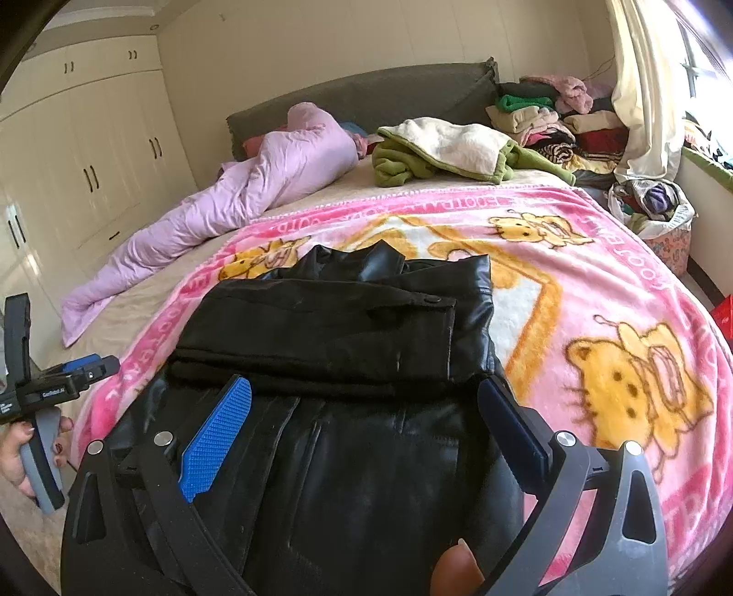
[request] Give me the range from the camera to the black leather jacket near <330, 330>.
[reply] Around 31 cm.
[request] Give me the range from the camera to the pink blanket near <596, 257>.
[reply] Around 35 cm.
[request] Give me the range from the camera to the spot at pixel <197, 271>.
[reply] Around 64 cm.
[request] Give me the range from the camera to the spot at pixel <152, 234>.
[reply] Around 78 cm.
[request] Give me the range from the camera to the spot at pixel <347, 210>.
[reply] Around 73 cm.
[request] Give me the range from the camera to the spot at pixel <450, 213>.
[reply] Around 60 cm.
